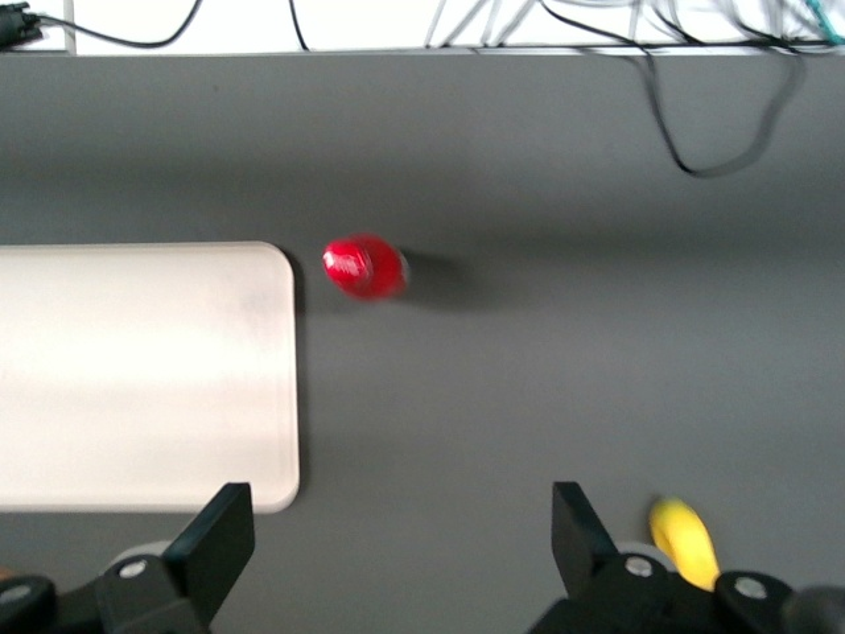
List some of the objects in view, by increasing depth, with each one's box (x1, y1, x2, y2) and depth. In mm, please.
red ball: [322, 234, 407, 300], 336 mm
yellow banana: [650, 498, 720, 590], 475 mm
white rectangular tray: [0, 243, 298, 512], 520 mm

